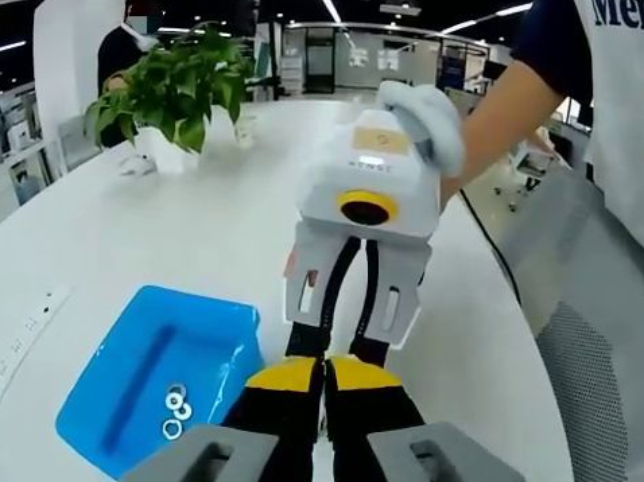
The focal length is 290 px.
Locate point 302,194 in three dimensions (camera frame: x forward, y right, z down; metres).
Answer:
(0.142, -0.010, -0.023)

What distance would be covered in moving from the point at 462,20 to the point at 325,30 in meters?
3.037

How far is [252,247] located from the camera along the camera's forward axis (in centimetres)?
37.4

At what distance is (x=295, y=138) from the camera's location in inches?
32.73

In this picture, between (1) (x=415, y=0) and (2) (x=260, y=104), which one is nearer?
(2) (x=260, y=104)

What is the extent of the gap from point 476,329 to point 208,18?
6.065 meters

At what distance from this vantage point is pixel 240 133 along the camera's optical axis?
72.4 centimetres

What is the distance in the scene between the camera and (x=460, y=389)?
20.4 centimetres

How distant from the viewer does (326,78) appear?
572.0cm

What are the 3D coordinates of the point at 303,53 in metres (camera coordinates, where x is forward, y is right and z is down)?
(5.426, -0.410, -4.226)

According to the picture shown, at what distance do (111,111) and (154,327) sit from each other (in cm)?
46.9

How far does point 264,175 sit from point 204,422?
0.489 meters

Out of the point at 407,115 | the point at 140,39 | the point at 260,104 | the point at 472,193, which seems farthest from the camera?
the point at 472,193

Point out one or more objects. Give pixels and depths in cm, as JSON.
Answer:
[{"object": "potted plant", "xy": [174, 94], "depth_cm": 45.2}, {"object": "container", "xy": [155, 370], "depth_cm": 21.0}]

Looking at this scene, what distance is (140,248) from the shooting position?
364mm

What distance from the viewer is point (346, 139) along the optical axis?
0.421 feet

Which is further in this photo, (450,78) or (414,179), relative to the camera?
(450,78)

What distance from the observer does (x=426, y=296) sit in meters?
0.301
